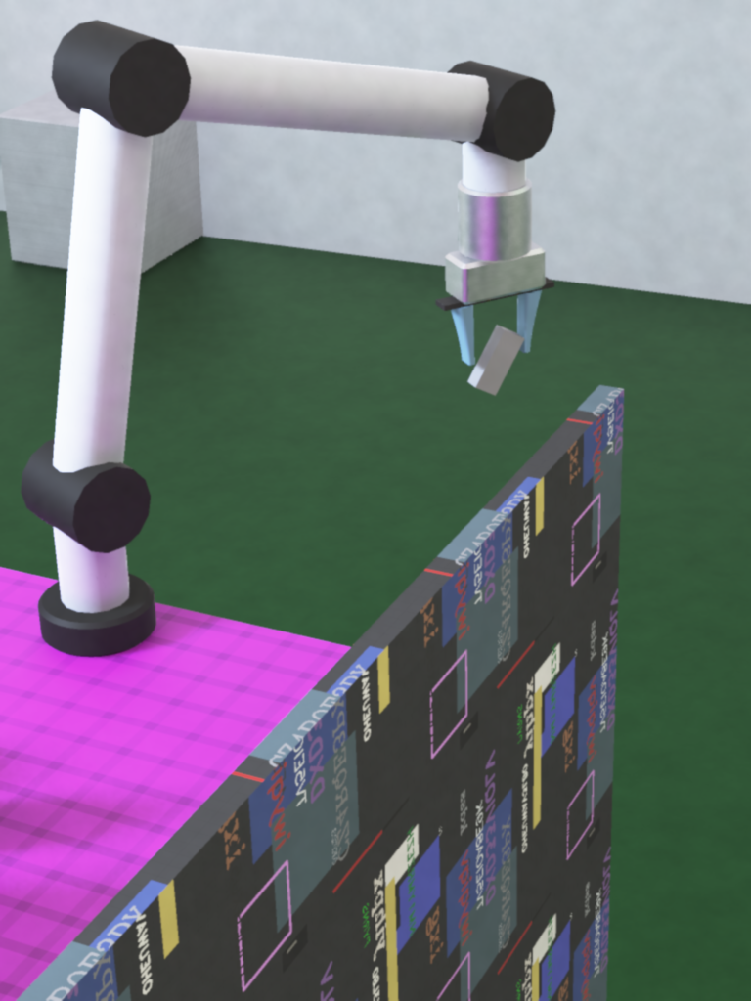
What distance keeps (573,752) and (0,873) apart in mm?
460

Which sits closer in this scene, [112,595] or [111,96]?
[111,96]

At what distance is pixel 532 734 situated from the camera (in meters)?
1.566

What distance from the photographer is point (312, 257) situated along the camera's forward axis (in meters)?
4.598

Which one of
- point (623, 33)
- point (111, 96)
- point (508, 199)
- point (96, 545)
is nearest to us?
point (111, 96)

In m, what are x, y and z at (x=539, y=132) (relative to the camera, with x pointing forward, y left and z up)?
(1.957, -0.154, 0.346)

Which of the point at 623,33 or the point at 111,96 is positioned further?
the point at 623,33

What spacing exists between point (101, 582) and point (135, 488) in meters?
0.093

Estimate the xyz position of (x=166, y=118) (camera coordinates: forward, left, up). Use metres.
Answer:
(1.684, 0.169, 0.309)

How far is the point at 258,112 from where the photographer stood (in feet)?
5.782

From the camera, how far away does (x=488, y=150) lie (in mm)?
1951

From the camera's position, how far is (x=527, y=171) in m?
4.353

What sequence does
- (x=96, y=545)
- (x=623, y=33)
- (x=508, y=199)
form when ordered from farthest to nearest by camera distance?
(x=623, y=33), (x=508, y=199), (x=96, y=545)

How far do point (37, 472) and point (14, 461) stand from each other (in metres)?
1.929

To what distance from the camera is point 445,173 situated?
174.48 inches

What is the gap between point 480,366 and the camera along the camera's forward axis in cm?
208.4

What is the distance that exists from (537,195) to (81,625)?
2724 mm

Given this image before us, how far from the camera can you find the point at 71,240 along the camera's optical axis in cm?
172.7

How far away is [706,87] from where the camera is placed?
4.120 metres

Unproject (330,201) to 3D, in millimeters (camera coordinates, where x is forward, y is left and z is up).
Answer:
(4575, 100, 656)

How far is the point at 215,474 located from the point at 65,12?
1.510 meters

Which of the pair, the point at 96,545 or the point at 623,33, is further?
the point at 623,33

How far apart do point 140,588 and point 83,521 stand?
0.405 ft
